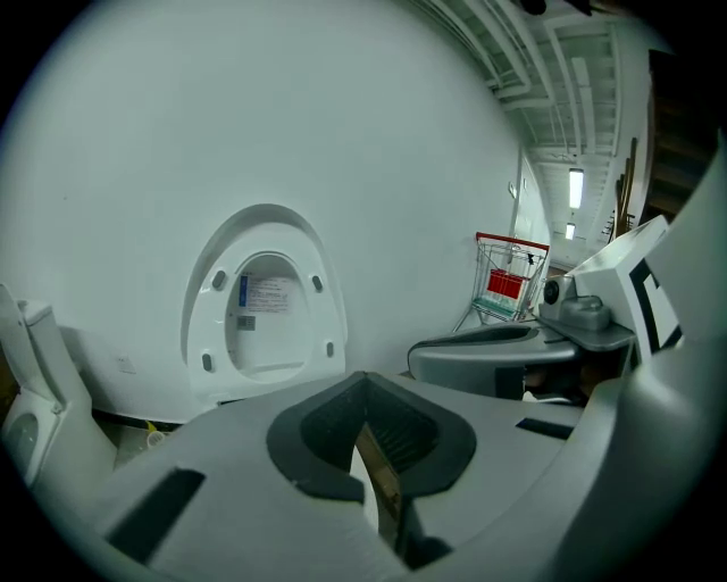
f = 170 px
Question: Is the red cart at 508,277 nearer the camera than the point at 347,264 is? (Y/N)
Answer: N

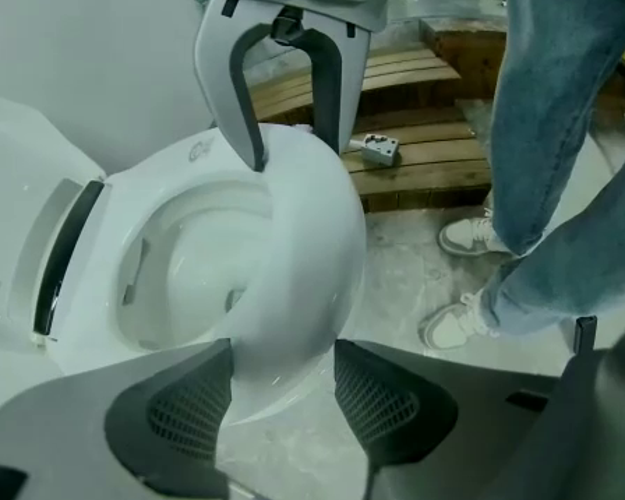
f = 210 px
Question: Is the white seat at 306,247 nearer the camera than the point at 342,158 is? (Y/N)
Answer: Y

